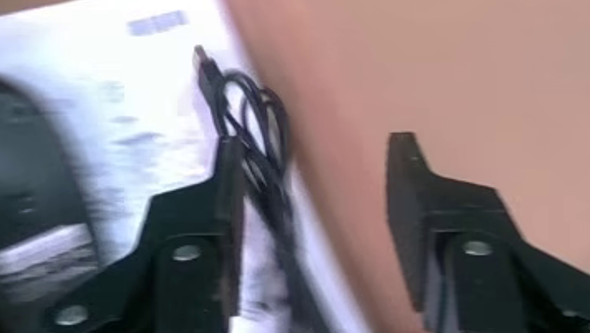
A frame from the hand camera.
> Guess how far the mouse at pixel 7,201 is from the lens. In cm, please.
28.2 cm
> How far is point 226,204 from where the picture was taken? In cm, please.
12.9 cm
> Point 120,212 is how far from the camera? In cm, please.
32.0 cm
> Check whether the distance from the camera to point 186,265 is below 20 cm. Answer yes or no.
yes
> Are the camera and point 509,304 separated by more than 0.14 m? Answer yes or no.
no
